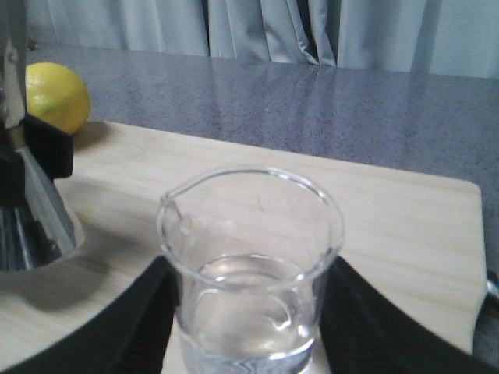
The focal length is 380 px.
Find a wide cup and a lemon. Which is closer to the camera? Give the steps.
Wide cup: pixel (252, 235), depth ≈ 13.4 cm
Lemon: pixel (58, 99), depth ≈ 30.4 cm
Depths: 13.4 < 30.4
Answer: wide cup
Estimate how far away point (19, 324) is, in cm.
17.3
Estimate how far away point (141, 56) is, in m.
0.71
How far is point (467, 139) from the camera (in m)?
0.35
